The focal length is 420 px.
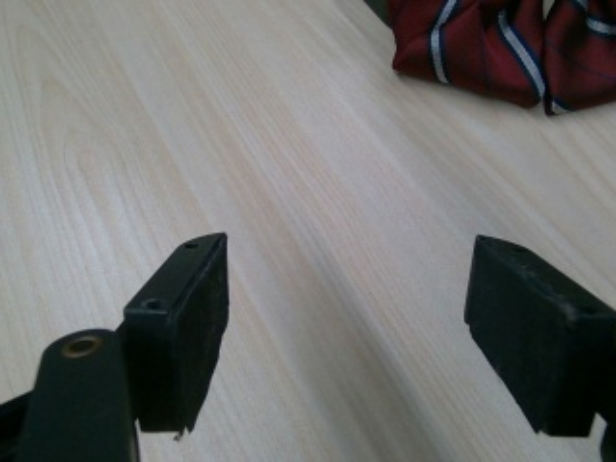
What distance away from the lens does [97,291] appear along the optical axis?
6.80 inches

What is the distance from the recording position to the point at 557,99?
177 mm

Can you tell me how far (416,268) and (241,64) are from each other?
0.424 feet

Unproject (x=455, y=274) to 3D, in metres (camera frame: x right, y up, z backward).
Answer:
(0.058, -0.017, -0.165)

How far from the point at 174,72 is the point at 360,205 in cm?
11.6

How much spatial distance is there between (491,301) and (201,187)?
0.134 metres

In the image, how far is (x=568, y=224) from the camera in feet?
0.554

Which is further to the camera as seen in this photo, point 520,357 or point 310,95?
point 310,95

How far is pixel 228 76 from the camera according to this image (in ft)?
0.669

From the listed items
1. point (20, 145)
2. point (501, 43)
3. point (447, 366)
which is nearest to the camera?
point (447, 366)

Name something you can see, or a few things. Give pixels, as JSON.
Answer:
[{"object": "striped tie", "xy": [536, 49]}]

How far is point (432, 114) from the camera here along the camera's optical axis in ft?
0.621

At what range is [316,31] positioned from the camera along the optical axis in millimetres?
209

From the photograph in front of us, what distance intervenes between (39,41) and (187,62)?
0.085 meters

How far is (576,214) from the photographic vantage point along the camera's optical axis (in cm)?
17.0

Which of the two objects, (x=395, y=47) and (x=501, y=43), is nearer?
(x=501, y=43)

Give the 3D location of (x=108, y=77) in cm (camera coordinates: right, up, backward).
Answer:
(-10.0, 7.7, -20.9)

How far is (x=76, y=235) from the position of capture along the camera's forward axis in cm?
18.2
